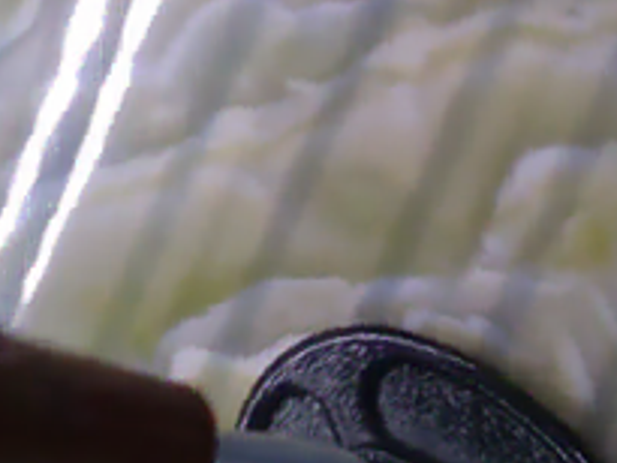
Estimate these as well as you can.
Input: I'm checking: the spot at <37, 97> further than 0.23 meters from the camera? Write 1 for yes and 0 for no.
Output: 1
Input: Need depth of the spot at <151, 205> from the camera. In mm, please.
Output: 464
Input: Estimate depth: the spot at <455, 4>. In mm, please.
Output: 424
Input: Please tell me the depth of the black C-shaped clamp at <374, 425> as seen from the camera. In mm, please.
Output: 425
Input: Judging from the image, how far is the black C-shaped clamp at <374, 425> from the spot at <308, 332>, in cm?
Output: 4.1
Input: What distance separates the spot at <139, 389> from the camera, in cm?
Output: 26.2
